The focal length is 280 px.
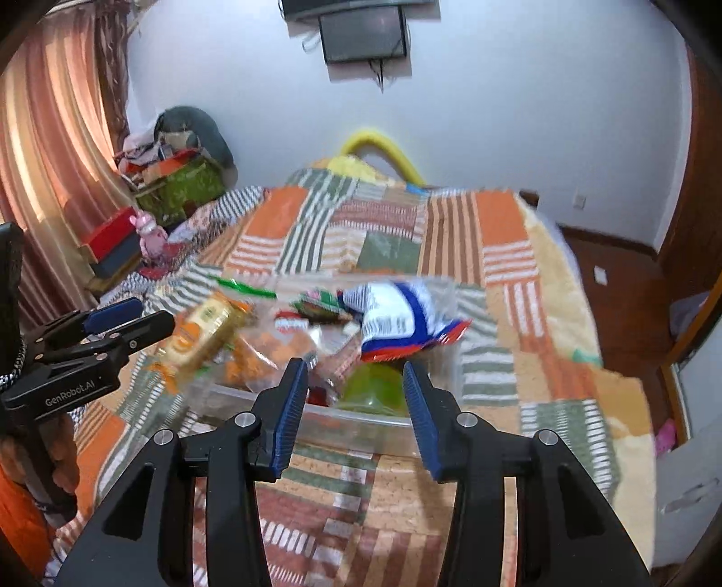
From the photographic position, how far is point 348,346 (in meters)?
0.224

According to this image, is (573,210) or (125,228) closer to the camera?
(125,228)

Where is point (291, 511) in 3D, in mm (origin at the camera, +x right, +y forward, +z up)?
(-52, 162, -167)

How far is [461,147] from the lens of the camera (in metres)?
1.240

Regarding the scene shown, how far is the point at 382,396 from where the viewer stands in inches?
6.75

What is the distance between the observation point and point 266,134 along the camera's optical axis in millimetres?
1368

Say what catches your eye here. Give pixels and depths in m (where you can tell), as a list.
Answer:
- packet (203, 334): 0.201 m
- curtain (48, 149)
- green box (180, 190): 1.243 m

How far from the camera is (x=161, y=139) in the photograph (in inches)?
47.44

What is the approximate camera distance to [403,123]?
122.1 centimetres

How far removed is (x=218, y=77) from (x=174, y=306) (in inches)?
59.47

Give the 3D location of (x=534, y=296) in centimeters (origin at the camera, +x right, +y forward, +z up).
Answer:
(28.1, 39.1, -0.3)

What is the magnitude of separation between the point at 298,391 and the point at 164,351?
0.557 feet

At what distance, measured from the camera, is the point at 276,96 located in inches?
47.20

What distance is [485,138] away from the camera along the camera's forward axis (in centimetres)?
117.0

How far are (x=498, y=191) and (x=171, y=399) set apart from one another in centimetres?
72.5

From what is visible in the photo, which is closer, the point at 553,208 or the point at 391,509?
the point at 391,509

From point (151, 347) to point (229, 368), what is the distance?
30.1 cm

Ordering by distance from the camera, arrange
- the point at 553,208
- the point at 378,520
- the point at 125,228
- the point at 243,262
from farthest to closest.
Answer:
the point at 553,208 → the point at 125,228 → the point at 243,262 → the point at 378,520
